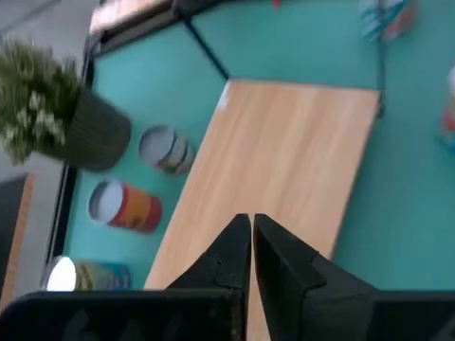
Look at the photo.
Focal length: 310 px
length estimate for the can at pixel [122, 206]: 3.9 in
the can at pixel [122, 206] measured width: 2.2 in
the can at pixel [122, 206] depth estimate: 15.4 in
